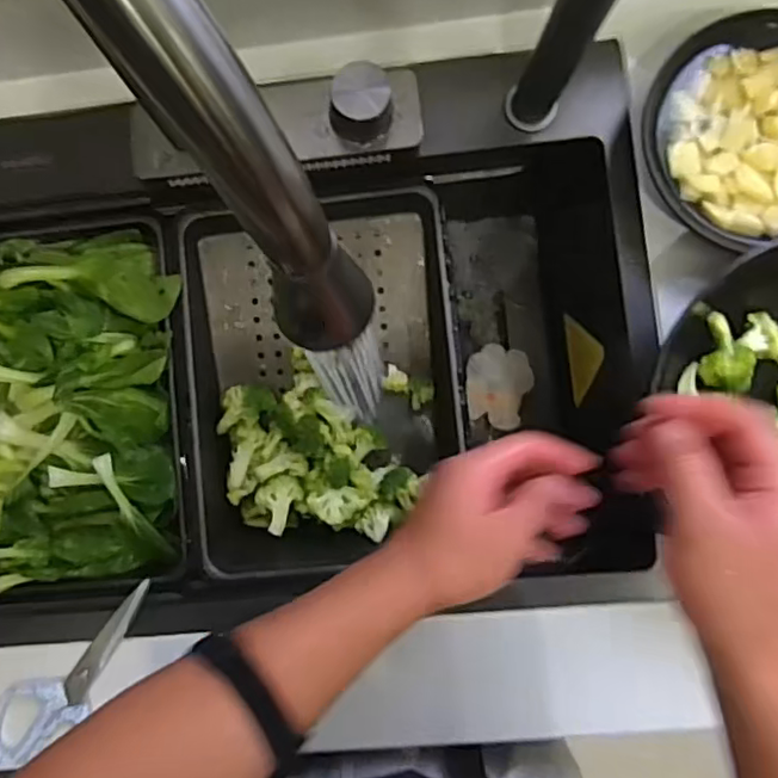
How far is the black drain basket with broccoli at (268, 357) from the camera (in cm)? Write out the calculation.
Opposite edges: (334, 205), (331, 568)
Physical size ~ 35.2 cm
Size in the image = sqrt((334 - 331)**2 + (568 - 205)**2) = 363 px
Focal length ~ 700 px
Depth = focal length * physical size / size in the image = 700 * 35.2 / 363 = 67.9 cm
